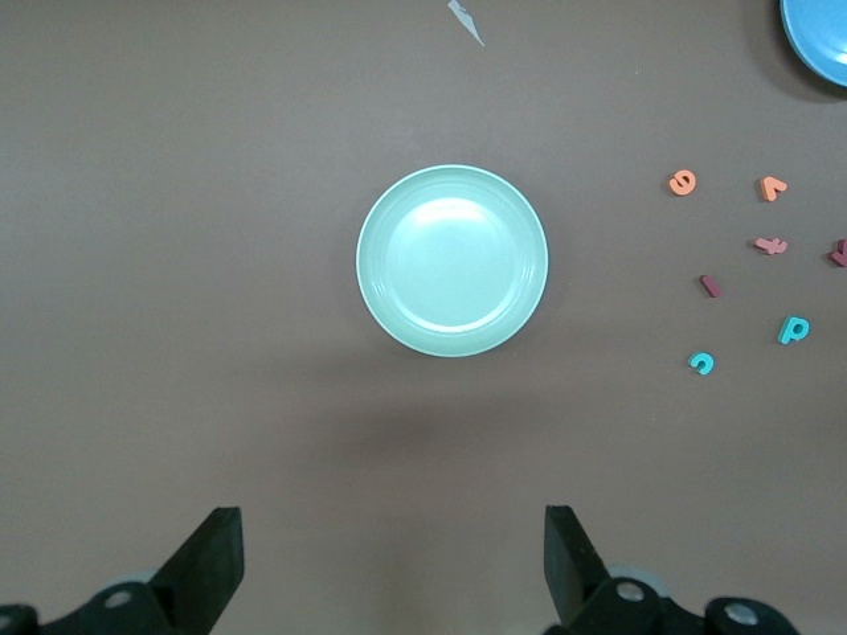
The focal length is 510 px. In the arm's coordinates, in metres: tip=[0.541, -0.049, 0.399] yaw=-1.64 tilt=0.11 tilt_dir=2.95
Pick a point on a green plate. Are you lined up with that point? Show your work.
Green plate: pixel (451, 254)
Where the gripper would land: (422, 308)
Gap right in the picture ≈ 0.032 m
Gap up in the picture ≈ 0.056 m
Picture right, in the arm's axes = (cos(yaw), sin(yaw)) = (cos(-1.64), sin(-1.64)) = (-0.069, -0.998)
Picture up, in the arm's axes = (-sin(yaw), cos(yaw)) = (0.998, -0.069)
Move = gap right × picture right + gap up × picture up = 0.032 × (-0.069, -0.998) + 0.056 × (0.998, -0.069) = (0.054, -0.036) m
Target = tip + move = (0.541, -0.049) + (0.054, -0.036) = (0.595, -0.085) m
Distance to move = √(0.054² + (-0.036)²) = 0.065 m
Lined up (within 0.02 m)? 0.065 ≥ 0.02, so no
